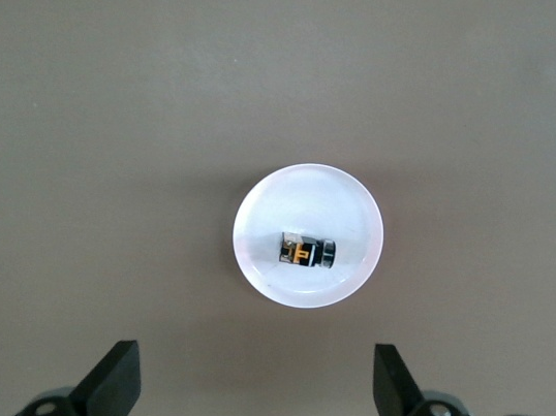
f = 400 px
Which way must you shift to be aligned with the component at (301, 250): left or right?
right
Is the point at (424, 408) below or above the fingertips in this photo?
below
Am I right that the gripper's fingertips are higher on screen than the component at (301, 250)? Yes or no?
no
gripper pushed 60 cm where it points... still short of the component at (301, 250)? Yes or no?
no
